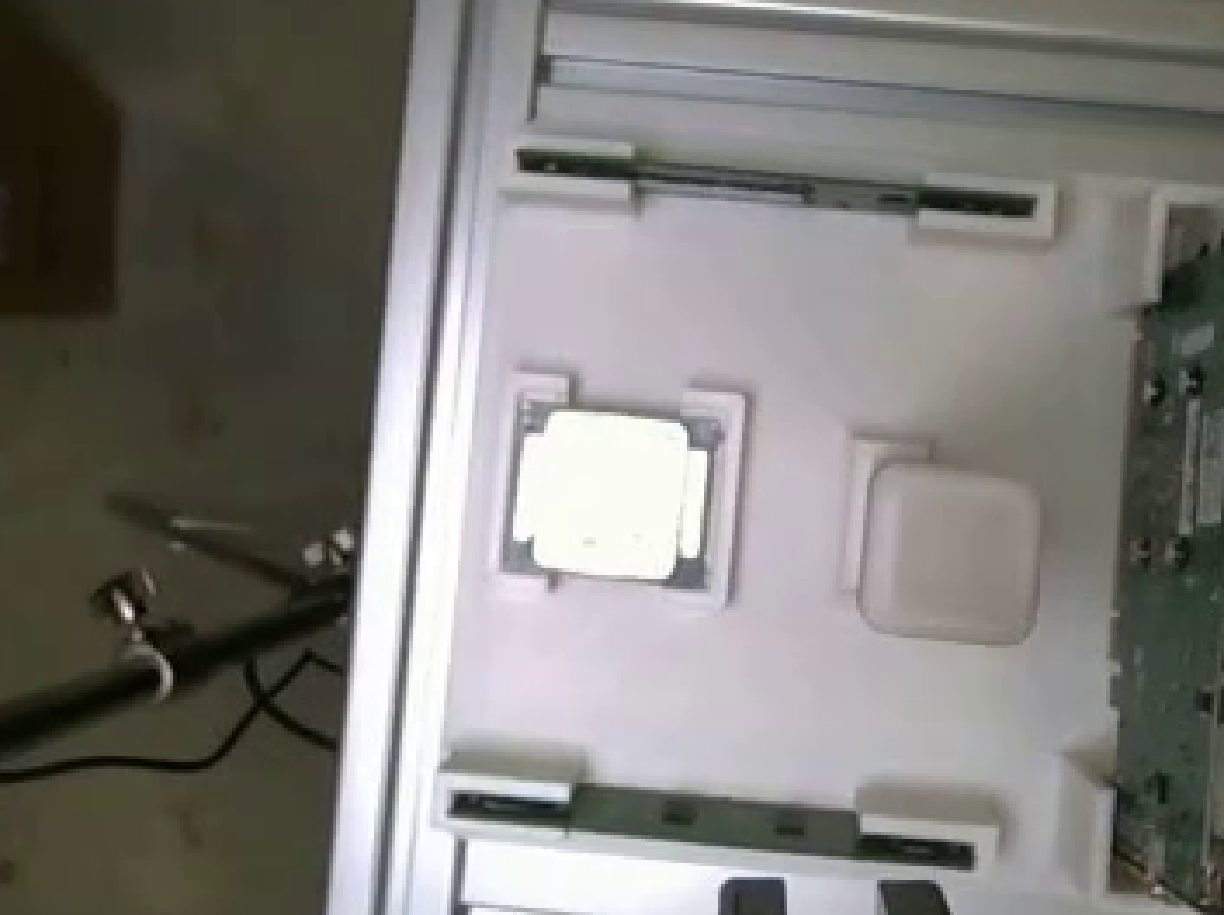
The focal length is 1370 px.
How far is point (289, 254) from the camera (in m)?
1.251
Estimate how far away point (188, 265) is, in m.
1.259
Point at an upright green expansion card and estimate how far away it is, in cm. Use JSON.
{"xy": [1204, 566], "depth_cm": 30.3}
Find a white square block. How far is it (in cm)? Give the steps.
Pixel: (944, 552)
Edge pixels: (864, 543), (1039, 565)
Apparent size = sqrt((1039 - 864)^2 + (565 - 543)^2) = 176 px
True size: about 2.9 cm
Depth = focal length * true size / apparent size = 1370 * 2.9 / 176 = 22.6 cm
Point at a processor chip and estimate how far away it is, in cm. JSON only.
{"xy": [608, 493], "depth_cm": 35.9}
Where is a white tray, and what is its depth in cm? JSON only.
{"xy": [768, 376], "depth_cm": 37.1}
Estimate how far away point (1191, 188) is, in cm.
33.6
